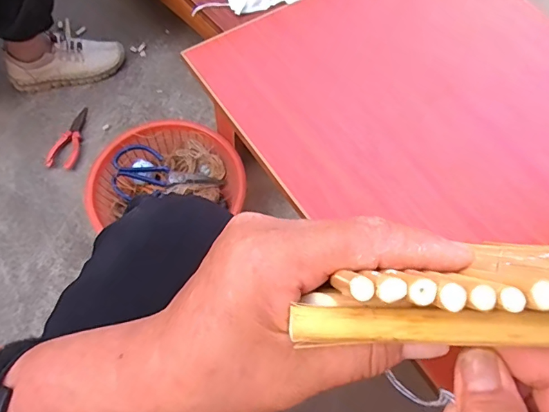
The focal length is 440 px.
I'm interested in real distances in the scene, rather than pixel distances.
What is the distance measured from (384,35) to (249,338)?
2.246 feet

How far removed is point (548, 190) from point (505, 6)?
1.360 feet

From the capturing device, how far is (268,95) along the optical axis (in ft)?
2.20

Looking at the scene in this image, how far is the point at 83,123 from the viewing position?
920mm

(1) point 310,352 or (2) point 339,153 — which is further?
(2) point 339,153

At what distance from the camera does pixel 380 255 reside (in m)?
0.15

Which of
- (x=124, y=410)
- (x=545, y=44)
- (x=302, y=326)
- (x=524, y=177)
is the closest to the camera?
(x=302, y=326)

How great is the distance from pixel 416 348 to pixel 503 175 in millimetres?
507

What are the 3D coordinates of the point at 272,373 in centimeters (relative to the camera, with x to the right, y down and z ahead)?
(-0.1, 5.8, 15.4)

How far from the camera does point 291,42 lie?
700mm

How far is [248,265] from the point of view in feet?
0.50

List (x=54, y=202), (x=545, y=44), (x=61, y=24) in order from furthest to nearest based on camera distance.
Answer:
(x=61, y=24) > (x=54, y=202) > (x=545, y=44)

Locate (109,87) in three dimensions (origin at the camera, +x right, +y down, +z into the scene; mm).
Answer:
(-358, -257, 960)

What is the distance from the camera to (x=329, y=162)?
2.077ft

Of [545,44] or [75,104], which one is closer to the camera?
[545,44]

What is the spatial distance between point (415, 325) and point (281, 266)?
0.05 m

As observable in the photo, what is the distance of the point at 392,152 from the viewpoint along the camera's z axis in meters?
0.63

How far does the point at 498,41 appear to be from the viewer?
76.3cm

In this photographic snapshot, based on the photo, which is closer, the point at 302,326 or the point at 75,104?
the point at 302,326

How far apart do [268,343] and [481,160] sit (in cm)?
54.6

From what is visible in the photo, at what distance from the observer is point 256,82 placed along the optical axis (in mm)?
673

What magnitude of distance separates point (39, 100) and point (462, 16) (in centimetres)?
85.2

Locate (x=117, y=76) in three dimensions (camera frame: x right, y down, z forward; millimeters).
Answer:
(-349, -287, 981)
